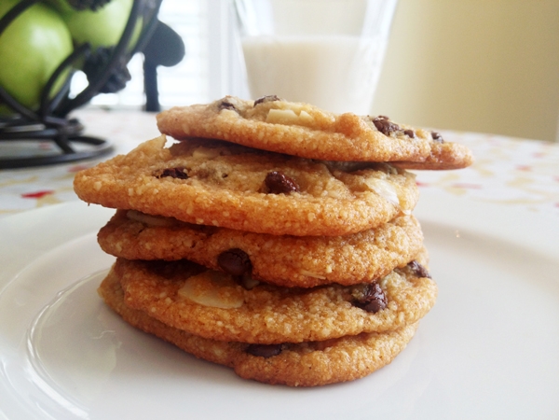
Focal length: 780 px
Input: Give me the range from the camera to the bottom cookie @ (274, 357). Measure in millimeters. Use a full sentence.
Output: From the lens, the bottom cookie @ (274, 357) is about 173 mm away.
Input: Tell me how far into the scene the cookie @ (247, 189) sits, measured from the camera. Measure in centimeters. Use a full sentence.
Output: The cookie @ (247, 189) is at a depth of 18.0 cm.
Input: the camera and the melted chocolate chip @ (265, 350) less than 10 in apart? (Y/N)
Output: Y
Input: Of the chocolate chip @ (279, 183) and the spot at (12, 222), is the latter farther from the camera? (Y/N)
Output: Y
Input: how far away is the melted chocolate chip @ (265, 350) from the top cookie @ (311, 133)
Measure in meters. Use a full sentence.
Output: The distance separating the top cookie @ (311, 133) and the melted chocolate chip @ (265, 350) is roughly 0.051 m.
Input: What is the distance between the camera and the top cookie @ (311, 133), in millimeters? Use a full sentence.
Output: The top cookie @ (311, 133) is at a depth of 184 mm.
